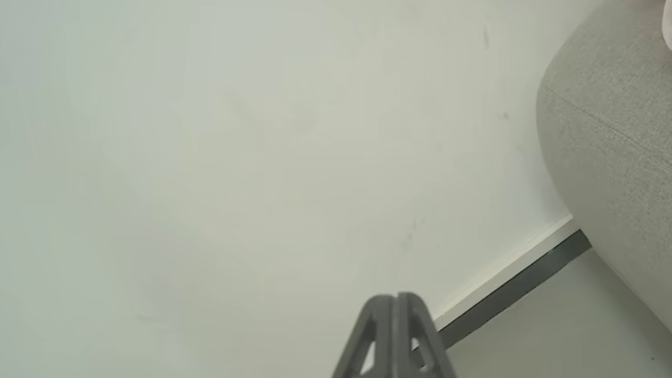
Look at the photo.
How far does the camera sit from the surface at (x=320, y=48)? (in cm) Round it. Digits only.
58

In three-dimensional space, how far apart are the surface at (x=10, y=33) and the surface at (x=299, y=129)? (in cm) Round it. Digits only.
29

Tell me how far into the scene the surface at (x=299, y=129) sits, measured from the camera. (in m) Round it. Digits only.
0.61

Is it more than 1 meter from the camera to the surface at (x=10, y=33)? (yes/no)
No

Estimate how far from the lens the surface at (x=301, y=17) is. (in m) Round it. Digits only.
0.57

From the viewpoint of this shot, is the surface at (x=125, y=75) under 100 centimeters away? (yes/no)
Yes

